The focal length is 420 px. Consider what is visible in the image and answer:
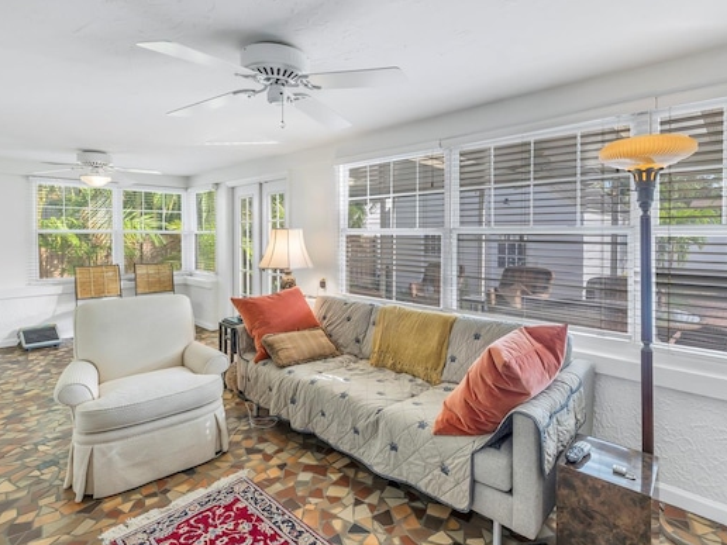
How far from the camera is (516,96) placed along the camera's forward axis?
2.63 meters

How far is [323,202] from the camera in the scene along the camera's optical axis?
4226mm

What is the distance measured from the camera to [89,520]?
85.0 inches

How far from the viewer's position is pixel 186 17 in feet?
5.87

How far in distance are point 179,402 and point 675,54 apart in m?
3.27

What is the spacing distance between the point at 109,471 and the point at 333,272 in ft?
7.70

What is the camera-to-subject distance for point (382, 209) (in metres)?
3.68

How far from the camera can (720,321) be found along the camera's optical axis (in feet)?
6.42

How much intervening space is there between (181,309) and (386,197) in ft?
6.08

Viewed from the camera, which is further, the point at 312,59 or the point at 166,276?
the point at 166,276

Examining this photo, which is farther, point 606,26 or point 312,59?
point 312,59

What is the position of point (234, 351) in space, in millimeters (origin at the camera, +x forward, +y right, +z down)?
(3626, -1073, 662)

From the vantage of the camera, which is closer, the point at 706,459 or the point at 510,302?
the point at 706,459

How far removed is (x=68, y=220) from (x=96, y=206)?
385mm

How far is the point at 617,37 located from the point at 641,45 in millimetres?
180

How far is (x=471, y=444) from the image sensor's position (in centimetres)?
185

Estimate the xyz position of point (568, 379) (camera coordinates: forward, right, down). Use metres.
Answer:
(2.03, 1.04, 0.54)

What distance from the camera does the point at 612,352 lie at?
229 cm

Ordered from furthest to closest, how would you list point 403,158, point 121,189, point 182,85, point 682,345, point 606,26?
point 121,189
point 403,158
point 182,85
point 682,345
point 606,26

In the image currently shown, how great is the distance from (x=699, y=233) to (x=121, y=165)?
20.1ft

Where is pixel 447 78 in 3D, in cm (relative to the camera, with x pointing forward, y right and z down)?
(238, 50, -114)

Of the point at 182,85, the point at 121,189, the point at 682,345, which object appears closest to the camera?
the point at 682,345

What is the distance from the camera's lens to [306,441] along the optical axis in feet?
9.41
